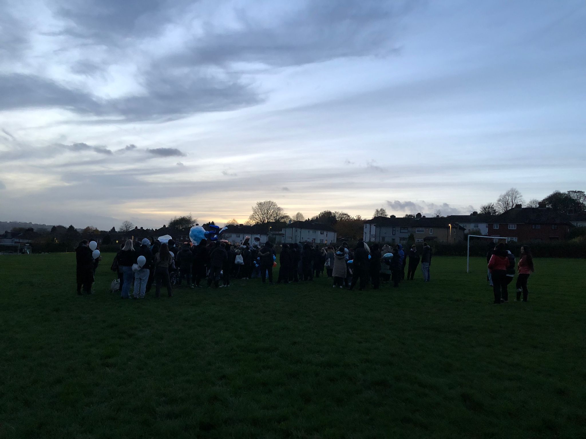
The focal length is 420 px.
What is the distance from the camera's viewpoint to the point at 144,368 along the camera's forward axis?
19.8 feet

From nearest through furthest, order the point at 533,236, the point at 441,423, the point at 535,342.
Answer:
1. the point at 441,423
2. the point at 535,342
3. the point at 533,236

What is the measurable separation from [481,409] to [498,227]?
230ft

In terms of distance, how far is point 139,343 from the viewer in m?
7.34

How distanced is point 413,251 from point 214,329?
39.7 feet

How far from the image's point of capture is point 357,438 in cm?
405

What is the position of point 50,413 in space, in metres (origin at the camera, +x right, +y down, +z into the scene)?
(-2.62, 2.10, 4.51)

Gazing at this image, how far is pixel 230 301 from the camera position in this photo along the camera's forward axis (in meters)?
12.0

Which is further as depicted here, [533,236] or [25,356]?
[533,236]

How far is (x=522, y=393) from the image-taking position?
5.22m

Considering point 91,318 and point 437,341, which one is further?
point 91,318

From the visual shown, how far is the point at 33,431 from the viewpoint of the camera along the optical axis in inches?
163

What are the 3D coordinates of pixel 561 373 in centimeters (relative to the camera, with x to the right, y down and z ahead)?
(388, 223, 602)

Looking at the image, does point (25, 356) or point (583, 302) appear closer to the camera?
point (25, 356)

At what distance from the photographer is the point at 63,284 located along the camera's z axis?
51.8 ft

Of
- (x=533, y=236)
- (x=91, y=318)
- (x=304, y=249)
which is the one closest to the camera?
(x=91, y=318)

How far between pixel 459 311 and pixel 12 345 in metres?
9.96

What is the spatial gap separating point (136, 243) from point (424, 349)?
895 centimetres

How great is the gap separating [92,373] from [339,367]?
3460mm

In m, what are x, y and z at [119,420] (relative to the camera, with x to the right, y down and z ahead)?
(-1.82, 2.11, 4.38)

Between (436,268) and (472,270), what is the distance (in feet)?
8.13

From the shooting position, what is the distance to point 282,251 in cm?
1744

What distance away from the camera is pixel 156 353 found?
22.1 ft
